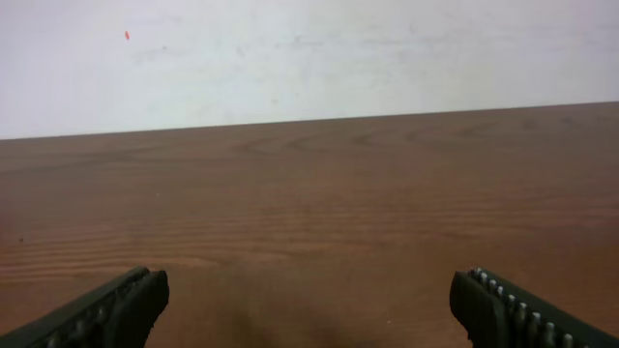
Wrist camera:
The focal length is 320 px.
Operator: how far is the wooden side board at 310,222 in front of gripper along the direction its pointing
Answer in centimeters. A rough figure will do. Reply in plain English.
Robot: 23 cm.
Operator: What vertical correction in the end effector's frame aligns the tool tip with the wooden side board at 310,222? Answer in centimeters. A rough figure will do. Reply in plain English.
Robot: Shift 14 cm down.
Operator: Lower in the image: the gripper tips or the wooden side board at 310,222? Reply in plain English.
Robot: In the image, the gripper tips appear lower than the wooden side board at 310,222.
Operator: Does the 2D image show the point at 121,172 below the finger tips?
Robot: No.
